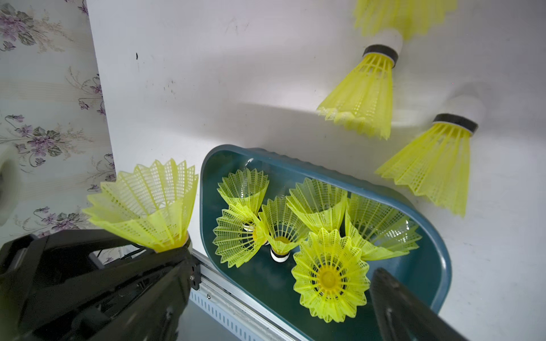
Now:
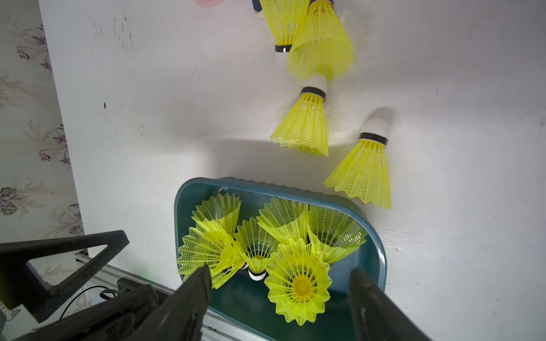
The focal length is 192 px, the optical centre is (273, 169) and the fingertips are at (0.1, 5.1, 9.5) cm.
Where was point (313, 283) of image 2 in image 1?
[342, 278]
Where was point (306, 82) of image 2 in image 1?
[374, 39]
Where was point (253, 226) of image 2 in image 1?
[278, 206]
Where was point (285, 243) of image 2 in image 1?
[316, 232]
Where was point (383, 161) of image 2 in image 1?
[466, 154]
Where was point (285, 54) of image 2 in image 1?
[351, 1]
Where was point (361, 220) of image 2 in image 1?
[424, 223]
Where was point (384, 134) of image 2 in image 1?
[475, 119]
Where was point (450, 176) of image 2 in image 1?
out of view
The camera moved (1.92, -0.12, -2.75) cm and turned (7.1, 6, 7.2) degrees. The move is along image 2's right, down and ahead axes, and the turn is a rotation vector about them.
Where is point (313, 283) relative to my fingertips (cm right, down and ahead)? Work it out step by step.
Match in image 1: (342, 278)
Lens distortion: small
Corrected for the turn = (342, 278) rotated by (-7.1, -6, -7.2) degrees = (340, 298)
Shift in x = 340 - 313 = 27 px
Pixels from centre = 340 - 273 = 67 px
Depth = (focal length * move right - pixels from centre * move ahead) / shift = (192 * 1.92 - 67 * (-2.75)) / 27 = (368.64 - (-184.25)) / 27 = 552.89 / 27 = 20.5 cm
Right of the camera ≈ 4.3 cm
Down from the camera ≈ 11.4 cm
From the fingertips = (right, down, depth) - fingertips = (4.3, 11.4, 20.5) - (0.1, 5.1, 9.5) = (4.2, 6.3, 11.0) cm
Would the fingertips close on that exact spot? no
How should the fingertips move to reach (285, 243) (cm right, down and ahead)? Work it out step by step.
Match in image 1: (316, 232)
Lens distortion: small
Corrected for the turn = (316, 232) rotated by (-7.1, -6, -7.2) degrees = (306, 253)
Shift in x = 306 - 285 = 21 px
Pixels from centre = 306 - 273 = 33 px
Depth = (focal length * move right - pixels from centre * move ahead) / shift = (192 * 1.92 - 33 * (-2.75)) / 21 = (368.64 - (-90.75)) / 21 = 459.39 / 21 = 21.9 cm
Right of the camera ≈ 1.3 cm
Down from the camera ≈ 7.9 cm
From the fingertips = (right, down, depth) - fingertips = (1.3, 7.9, 21.9) - (0.1, 5.1, 9.5) = (1.2, 2.8, 12.4) cm
Would the fingertips close on that exact spot? no
